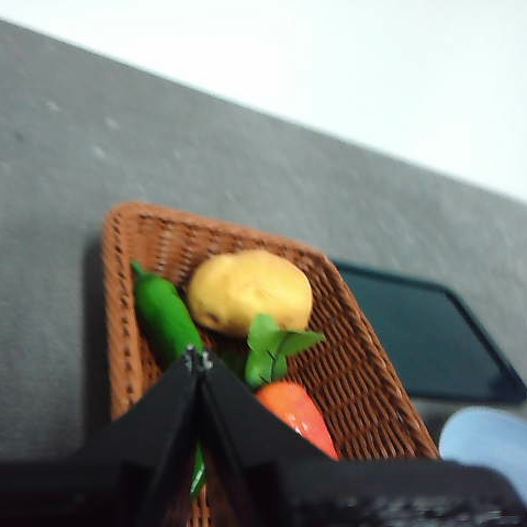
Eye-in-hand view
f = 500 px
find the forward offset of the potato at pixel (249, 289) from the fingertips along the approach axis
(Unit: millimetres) Around 186 mm to go.
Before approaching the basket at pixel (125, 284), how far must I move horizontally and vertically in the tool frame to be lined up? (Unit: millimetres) Aligning the claw with the basket at pixel (125, 284) in the tool frame takes 42 mm to the left and 42 mm down.
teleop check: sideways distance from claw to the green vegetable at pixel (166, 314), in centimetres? 2.0 cm to the left to line up with the green vegetable at pixel (166, 314).
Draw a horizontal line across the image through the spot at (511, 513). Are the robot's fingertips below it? No.
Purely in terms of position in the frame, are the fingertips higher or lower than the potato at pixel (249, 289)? The fingertips are lower in the frame.
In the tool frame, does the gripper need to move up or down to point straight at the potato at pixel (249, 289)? To aim directly at the potato at pixel (249, 289), the end effector must shift, in its own frame, down.
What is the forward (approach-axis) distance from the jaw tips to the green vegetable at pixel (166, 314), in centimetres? Roughly 16.8 cm ahead of the tips.
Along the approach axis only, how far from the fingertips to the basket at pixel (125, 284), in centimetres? Close to 15.4 cm.
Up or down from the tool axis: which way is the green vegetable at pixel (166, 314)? In the gripper's frame, pointing straight at the green vegetable at pixel (166, 314) requires the gripper to move down.
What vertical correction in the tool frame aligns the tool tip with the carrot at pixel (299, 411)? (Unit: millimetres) In the tool frame, the vertical correction needed to align with the carrot at pixel (299, 411) is 110 mm down.
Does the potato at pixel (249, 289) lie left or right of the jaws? That's right.
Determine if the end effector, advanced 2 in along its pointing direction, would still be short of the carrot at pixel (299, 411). yes
